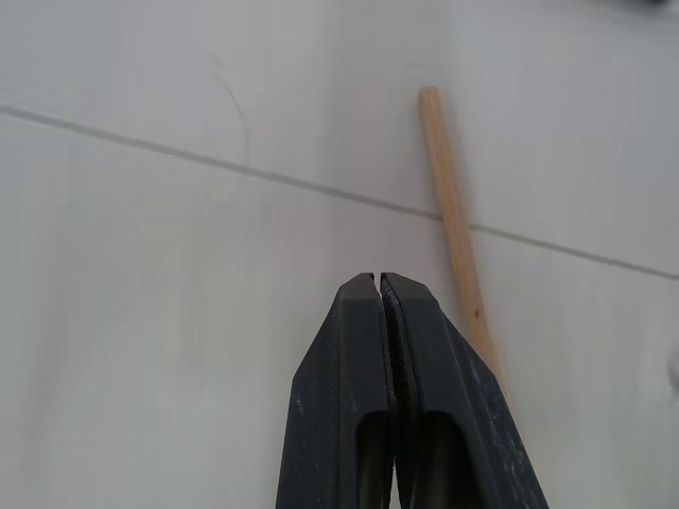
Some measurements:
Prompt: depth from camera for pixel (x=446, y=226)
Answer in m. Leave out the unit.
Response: 0.160

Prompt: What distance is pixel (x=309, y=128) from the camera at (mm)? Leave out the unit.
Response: 165

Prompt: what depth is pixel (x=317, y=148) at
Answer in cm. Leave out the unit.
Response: 16.3

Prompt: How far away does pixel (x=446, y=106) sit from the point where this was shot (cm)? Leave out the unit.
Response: 17.8

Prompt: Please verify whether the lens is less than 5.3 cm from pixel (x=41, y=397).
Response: no

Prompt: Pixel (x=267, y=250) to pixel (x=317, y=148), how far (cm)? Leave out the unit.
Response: 4.5

